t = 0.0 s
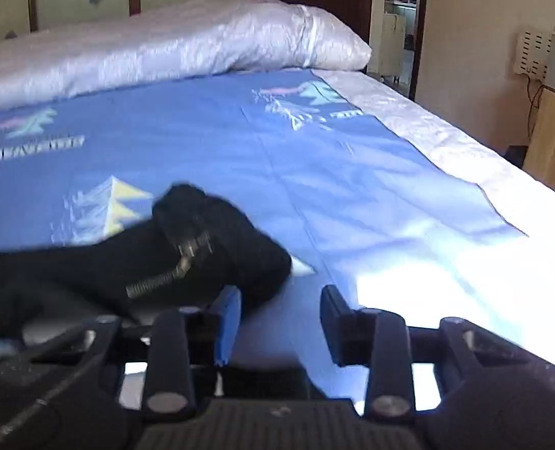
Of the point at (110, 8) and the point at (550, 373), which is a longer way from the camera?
The point at (110, 8) is the more distant one.

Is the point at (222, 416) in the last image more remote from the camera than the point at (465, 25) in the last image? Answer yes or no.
no

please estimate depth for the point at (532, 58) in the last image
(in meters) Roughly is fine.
About 1.2 m.

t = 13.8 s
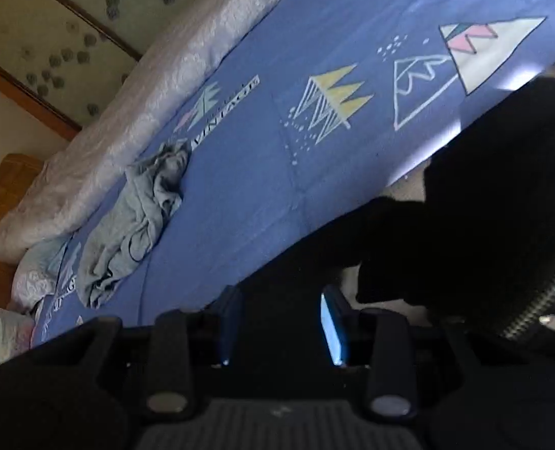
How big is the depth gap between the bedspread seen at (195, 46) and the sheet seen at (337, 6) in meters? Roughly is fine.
That's about 0.3 m.

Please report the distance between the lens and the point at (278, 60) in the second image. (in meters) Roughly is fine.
I'd estimate 0.5 m.

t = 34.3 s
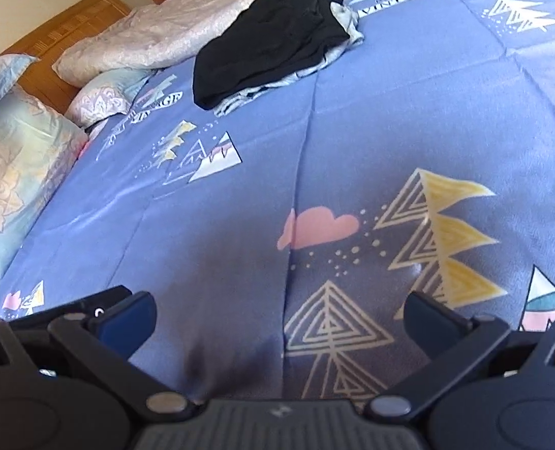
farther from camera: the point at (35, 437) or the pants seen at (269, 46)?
The more distant is the pants seen at (269, 46).

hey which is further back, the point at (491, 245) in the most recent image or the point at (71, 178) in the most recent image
It would be the point at (71, 178) in the most recent image.

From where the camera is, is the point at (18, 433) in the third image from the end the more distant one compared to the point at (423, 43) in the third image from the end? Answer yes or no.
no

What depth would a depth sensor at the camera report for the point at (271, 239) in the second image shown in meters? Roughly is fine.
Close to 0.3 m.

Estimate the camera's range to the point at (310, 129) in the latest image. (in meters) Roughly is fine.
About 0.4 m from the camera.

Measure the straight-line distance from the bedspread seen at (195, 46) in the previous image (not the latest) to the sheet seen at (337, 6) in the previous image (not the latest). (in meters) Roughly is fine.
Best guess: 0.4 m.

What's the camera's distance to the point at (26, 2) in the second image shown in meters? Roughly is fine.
It's 1.5 m away.

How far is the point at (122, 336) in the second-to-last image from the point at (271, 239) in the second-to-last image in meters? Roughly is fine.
Best guess: 0.2 m.

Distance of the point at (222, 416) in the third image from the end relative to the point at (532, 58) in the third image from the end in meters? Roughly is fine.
I'd say 1.7 m.

